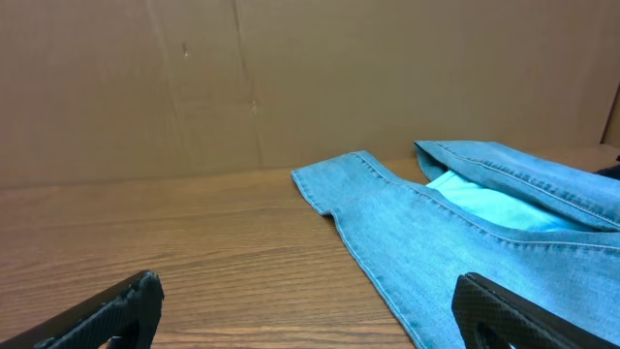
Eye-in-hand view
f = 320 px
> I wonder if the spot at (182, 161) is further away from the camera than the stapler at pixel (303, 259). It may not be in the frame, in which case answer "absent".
absent
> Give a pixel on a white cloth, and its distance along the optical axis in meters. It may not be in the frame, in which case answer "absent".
absent
> how far apart the spot at (77, 291) and the spot at (280, 144)
A rough figure will do.
0.39 metres
> When you look at this photo, can you tell me which of the two, the spot at (391, 221) or the spot at (505, 244), is positioned farther away from the camera that took it?
the spot at (391, 221)
